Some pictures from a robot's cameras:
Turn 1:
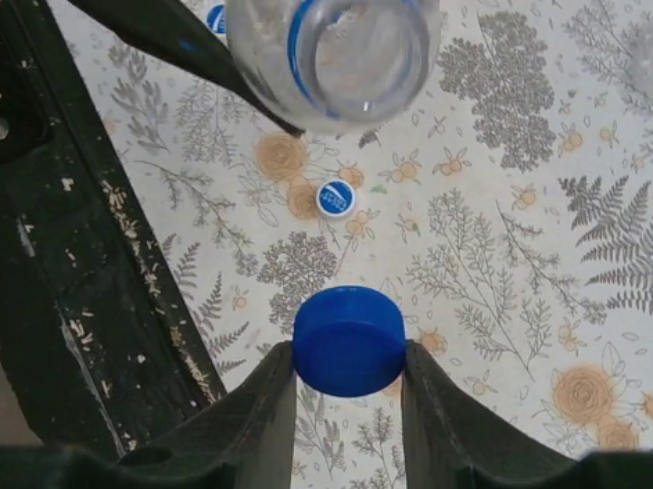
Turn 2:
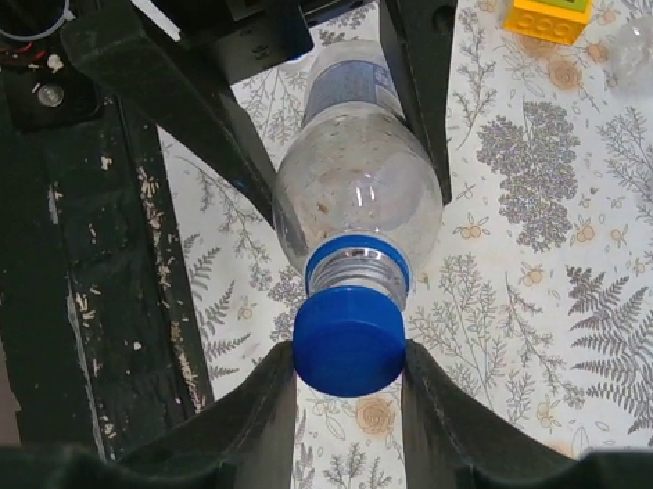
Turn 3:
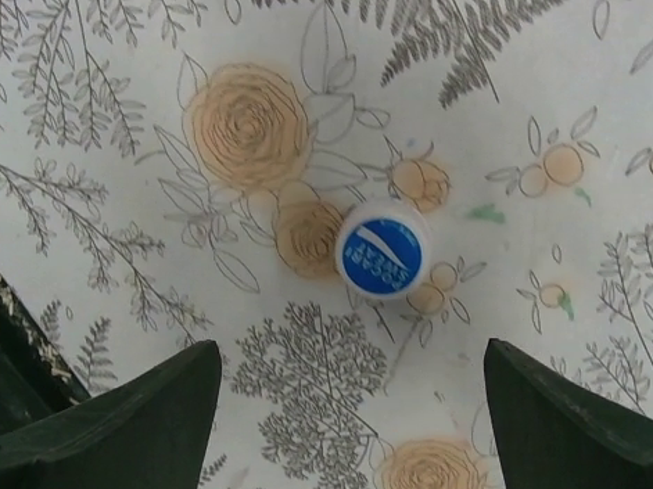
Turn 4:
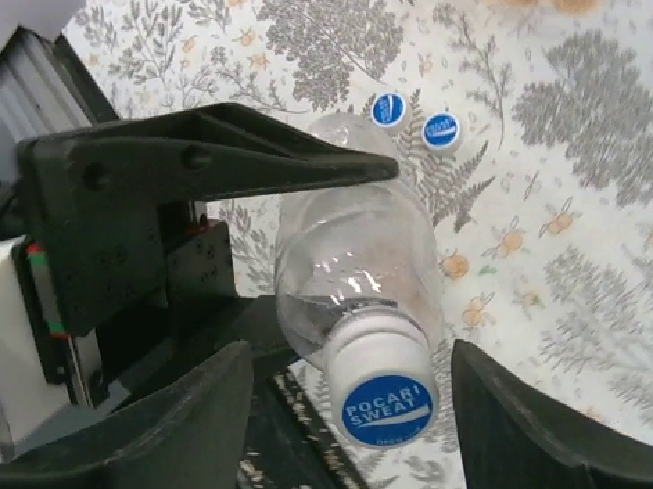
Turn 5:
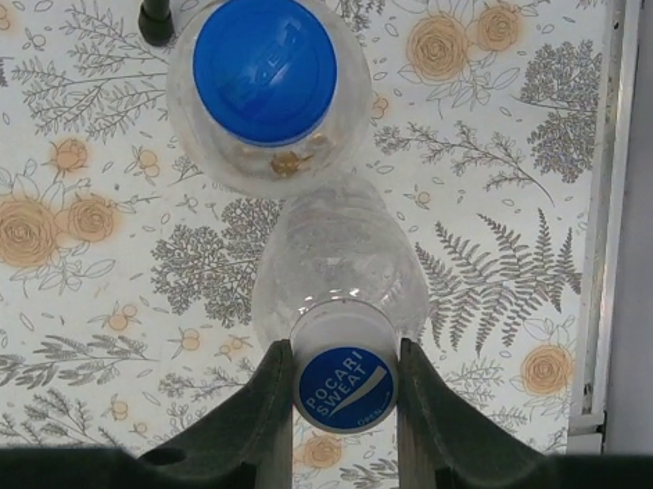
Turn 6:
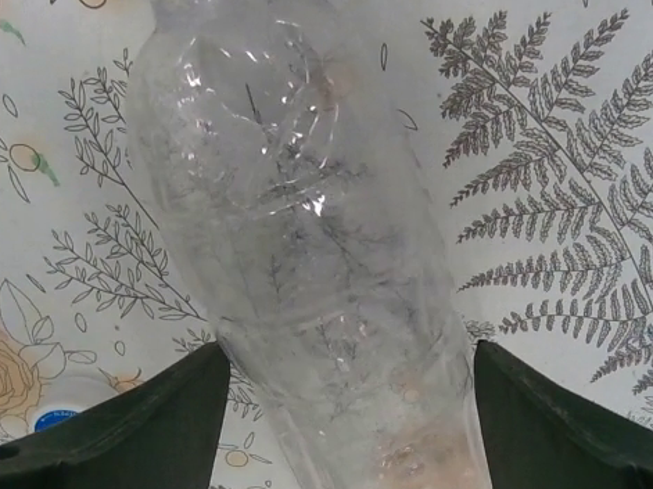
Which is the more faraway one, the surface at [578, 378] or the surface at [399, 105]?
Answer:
Out of the surface at [578, 378] and the surface at [399, 105], the one further from the camera is the surface at [578, 378].
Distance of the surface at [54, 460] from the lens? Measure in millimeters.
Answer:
The range from the camera to the surface at [54, 460] is 69 mm.
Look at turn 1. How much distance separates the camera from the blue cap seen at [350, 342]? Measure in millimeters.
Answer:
The range from the camera to the blue cap seen at [350, 342] is 133 mm.
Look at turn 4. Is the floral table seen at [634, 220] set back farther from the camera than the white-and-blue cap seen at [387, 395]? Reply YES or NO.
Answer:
YES
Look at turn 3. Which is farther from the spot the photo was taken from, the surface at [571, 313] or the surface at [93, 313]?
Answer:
Of the surface at [571, 313] and the surface at [93, 313], the more distant from the viewpoint is the surface at [93, 313].
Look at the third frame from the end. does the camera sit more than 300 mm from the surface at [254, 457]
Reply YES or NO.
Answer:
YES
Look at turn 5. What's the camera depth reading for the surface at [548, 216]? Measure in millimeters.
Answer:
The z-distance from the camera to the surface at [548, 216] is 369 mm.
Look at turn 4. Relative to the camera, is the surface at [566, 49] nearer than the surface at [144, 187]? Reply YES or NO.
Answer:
NO
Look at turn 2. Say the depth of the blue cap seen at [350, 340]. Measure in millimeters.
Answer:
Looking through the camera, the blue cap seen at [350, 340] is about 132 mm away.
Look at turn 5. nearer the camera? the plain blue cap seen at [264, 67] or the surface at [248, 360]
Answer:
Between the surface at [248, 360] and the plain blue cap seen at [264, 67], the nearer to the camera turns out to be the plain blue cap seen at [264, 67].
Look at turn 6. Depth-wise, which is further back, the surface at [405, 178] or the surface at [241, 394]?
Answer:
Comparing how far the surface at [405, 178] and the surface at [241, 394] are from the camera, the farther is the surface at [241, 394].
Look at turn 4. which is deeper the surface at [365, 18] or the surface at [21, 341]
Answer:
Of the surface at [365, 18] and the surface at [21, 341], the one farther from the camera is the surface at [365, 18].
